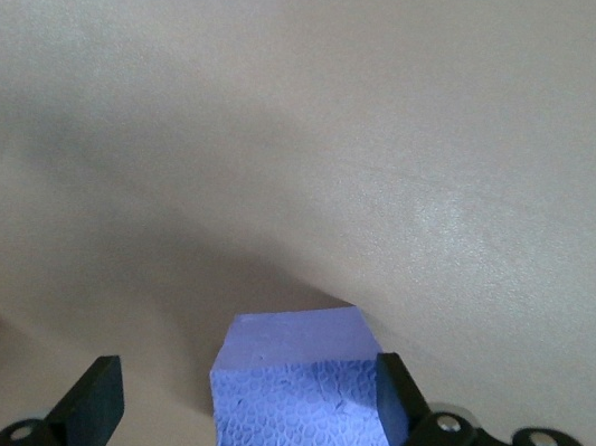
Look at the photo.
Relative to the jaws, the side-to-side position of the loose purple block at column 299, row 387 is 17 millimetres right.
